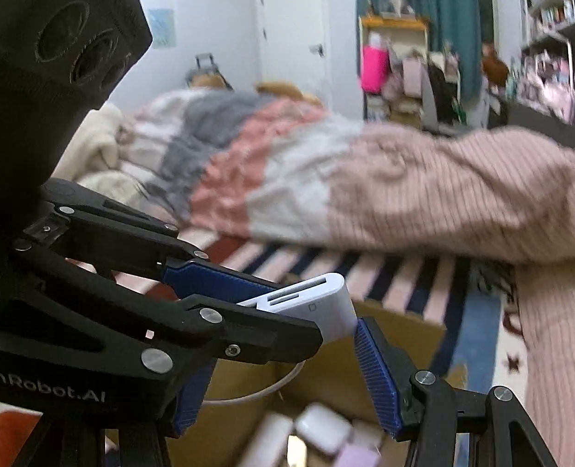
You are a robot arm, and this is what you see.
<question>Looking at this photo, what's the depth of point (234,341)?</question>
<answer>~7.8 centimeters</answer>
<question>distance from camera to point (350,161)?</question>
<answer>~50.6 centimeters</answer>
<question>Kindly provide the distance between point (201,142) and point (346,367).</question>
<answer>~66.2 centimeters</answer>
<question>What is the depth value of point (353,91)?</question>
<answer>~270.1 centimeters</answer>
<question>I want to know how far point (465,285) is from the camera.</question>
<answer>~42.1 centimeters</answer>
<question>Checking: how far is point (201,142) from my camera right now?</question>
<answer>~70.1 centimeters</answer>
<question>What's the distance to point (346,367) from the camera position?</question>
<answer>~21.1 centimeters</answer>
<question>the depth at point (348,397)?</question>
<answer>~22.5 centimeters</answer>
